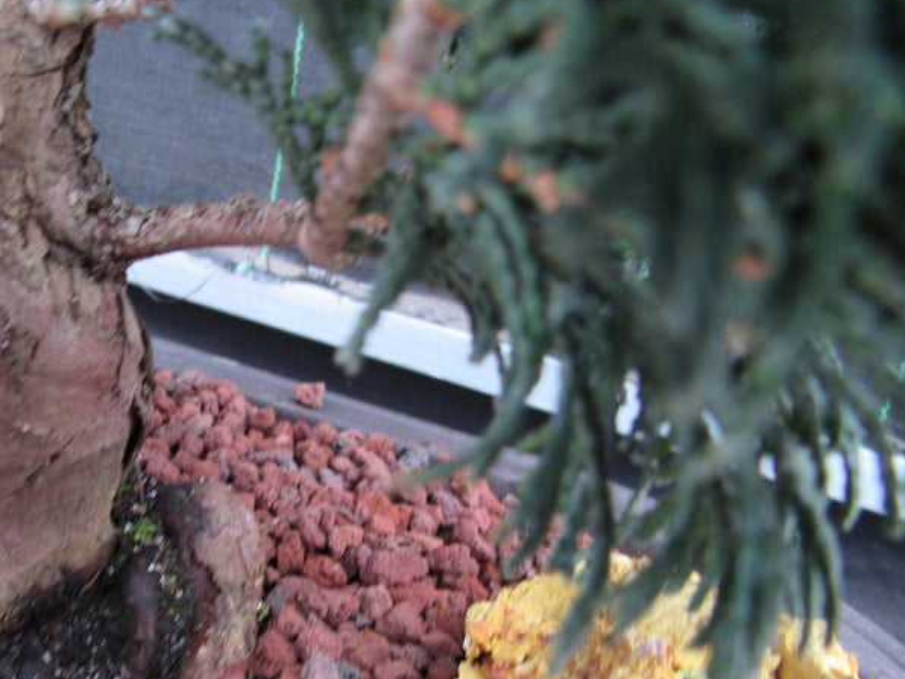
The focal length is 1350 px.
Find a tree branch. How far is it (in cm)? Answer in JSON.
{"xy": [219, 225], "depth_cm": 19.6}
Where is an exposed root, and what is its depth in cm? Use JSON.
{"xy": [214, 664], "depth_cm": 22.8}
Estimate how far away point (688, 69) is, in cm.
11.8
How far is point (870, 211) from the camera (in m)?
0.122
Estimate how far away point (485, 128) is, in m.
0.130
